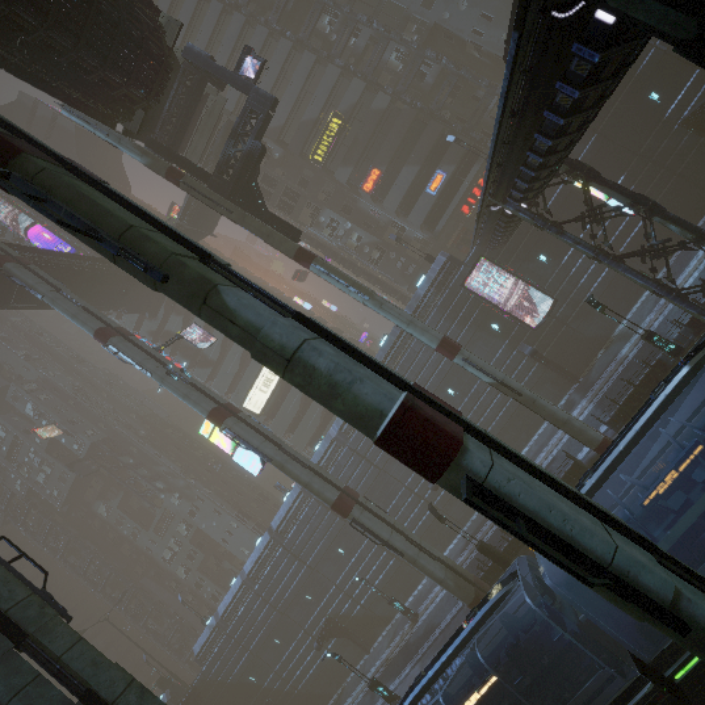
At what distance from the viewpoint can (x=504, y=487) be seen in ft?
19.6

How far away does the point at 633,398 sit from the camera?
21.3m

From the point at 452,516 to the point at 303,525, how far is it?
1345 centimetres

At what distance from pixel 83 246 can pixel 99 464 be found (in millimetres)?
29215

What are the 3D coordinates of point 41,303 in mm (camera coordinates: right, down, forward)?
(-27560, -4189, 37560)

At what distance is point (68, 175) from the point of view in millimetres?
8042

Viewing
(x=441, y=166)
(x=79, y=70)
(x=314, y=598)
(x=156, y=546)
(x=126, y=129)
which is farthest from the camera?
(x=156, y=546)

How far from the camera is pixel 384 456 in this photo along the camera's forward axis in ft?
117

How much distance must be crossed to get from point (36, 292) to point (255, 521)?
42090mm

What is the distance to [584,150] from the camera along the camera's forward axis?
30310 millimetres

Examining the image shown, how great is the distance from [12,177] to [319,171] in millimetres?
43822

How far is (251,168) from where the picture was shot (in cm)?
2398

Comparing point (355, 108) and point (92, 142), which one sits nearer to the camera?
point (355, 108)

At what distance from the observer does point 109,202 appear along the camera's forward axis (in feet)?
25.6

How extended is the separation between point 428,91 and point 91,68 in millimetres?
35708

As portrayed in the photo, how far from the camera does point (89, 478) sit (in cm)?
6158

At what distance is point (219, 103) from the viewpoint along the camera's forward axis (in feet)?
113

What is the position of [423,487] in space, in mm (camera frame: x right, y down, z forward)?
(6004, 11539, 35081)

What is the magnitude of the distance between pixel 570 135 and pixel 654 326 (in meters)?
19.0

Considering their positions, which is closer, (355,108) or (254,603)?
(254,603)

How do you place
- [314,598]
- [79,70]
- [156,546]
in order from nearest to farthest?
[79,70]
[314,598]
[156,546]

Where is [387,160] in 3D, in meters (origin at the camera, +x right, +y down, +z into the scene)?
(3.56, -19.08, 42.95)

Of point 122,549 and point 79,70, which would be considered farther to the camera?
point 122,549
